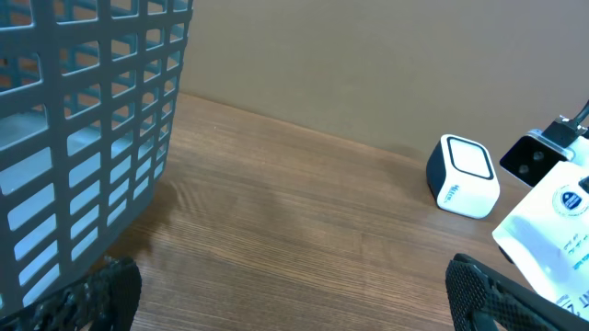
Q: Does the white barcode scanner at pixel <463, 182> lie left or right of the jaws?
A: Right
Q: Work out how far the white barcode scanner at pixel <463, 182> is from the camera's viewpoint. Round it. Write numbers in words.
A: Forty-six centimetres
